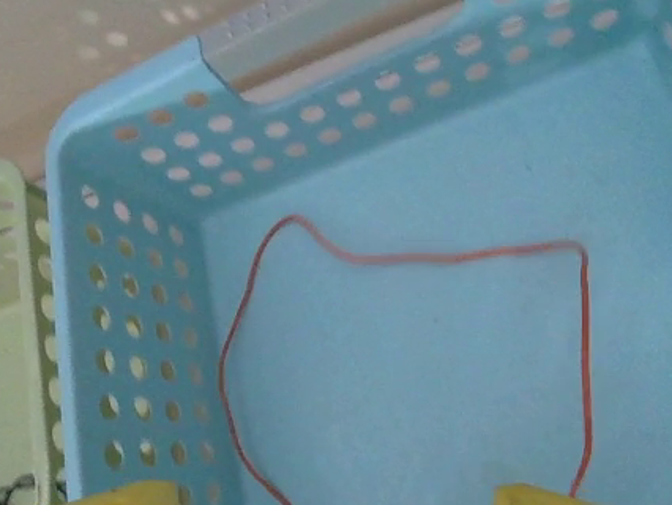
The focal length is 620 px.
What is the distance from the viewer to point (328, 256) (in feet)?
0.803

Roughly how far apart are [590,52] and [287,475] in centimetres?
18.6

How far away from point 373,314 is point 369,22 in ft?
0.332

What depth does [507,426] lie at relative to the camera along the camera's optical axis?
0.673 feet

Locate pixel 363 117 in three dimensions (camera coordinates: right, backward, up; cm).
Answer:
(1.0, -22.9, 4.9)

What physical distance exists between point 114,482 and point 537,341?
0.465 feet

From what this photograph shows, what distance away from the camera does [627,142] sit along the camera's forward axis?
0.706 feet

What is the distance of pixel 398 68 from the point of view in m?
0.213

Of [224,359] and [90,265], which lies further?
[224,359]

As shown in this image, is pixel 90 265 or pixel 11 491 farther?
pixel 11 491

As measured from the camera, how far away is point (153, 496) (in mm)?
83

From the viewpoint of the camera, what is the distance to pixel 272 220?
0.257 metres

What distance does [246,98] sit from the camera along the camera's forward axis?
8.24 inches

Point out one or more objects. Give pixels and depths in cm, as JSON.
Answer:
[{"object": "blue basket", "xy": [125, 306], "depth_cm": 21.3}]

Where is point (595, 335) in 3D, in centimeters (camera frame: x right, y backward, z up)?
(8.5, -20.3, -2.7)

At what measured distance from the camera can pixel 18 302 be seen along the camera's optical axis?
11.82 inches

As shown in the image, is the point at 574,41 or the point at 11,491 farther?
the point at 11,491

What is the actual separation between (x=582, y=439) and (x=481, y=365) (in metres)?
0.040
